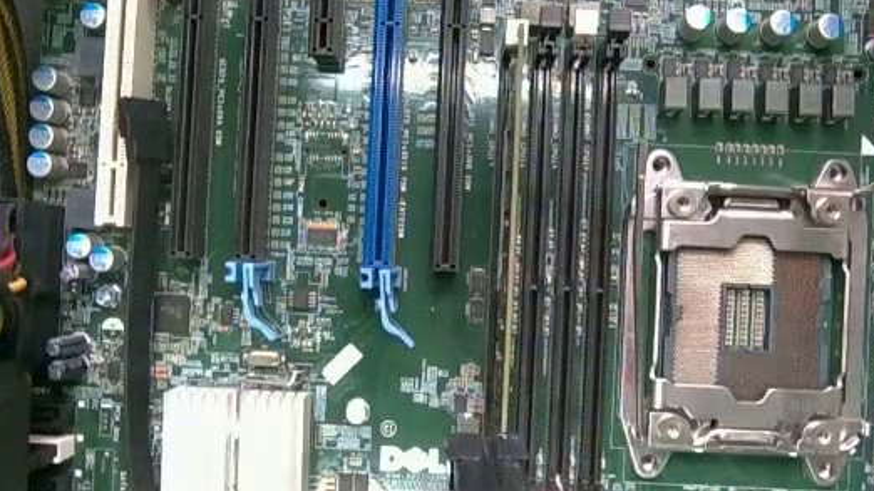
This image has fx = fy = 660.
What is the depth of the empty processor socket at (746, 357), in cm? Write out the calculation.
Real size ≈ 8.3 cm
Endpoints: (742, 452), (754, 186)
Size in pixels = √((754 - 742)² + (452 - 186)²) = 266 px
Depth = focal length × real size / size in pixels = 660 × 8.3 / 266 = 20.6 cm
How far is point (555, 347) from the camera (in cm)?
20.7
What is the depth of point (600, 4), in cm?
21.2
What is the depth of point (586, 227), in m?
0.209
